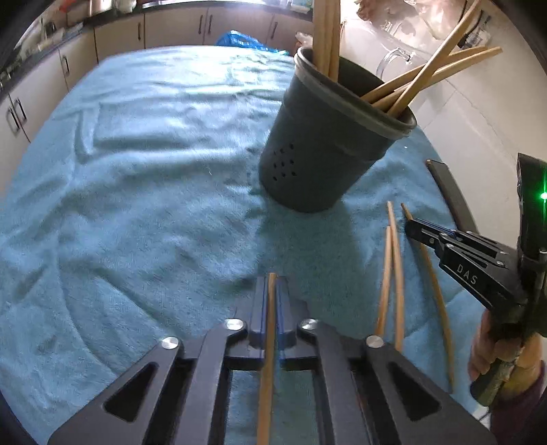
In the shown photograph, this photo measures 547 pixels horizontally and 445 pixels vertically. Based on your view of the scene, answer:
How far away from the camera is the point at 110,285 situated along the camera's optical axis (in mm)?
102

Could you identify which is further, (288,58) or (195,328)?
(288,58)

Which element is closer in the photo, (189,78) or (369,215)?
(369,215)

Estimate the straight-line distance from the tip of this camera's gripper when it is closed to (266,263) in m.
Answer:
0.015

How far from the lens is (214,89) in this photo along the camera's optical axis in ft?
0.701

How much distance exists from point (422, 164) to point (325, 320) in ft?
1.015

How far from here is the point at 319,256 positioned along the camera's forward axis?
15.1cm

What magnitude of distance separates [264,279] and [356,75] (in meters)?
0.155

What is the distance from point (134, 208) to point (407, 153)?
0.358m

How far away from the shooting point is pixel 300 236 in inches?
6.05

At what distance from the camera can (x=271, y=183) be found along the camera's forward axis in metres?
0.153

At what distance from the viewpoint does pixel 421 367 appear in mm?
125

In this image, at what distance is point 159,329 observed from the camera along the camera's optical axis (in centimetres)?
10.2

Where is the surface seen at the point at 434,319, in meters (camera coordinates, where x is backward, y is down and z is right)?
(-0.152, 0.093, 0.167)

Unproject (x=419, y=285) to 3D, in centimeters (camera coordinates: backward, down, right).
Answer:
(-16.5, 5.6, 14.5)

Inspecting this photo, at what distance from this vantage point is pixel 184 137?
6.59 inches

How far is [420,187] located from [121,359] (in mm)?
364

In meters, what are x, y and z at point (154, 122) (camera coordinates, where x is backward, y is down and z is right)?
(-0.168, -0.107, -0.118)

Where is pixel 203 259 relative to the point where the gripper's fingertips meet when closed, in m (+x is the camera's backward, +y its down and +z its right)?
(0.002, -0.015, -0.043)

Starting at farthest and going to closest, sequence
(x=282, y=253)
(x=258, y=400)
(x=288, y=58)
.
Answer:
(x=288, y=58) > (x=282, y=253) > (x=258, y=400)

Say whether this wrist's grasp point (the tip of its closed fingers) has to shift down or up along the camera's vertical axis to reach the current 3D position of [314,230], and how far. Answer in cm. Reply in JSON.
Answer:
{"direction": "up", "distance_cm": 3.3}

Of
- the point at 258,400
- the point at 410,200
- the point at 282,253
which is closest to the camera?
the point at 258,400

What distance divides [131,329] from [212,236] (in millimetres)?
82

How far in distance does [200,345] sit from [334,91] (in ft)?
0.385

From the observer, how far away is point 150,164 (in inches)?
5.77

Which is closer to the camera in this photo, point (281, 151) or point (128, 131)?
point (281, 151)

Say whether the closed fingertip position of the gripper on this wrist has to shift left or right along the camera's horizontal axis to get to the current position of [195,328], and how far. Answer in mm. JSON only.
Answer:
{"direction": "left", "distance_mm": 45}
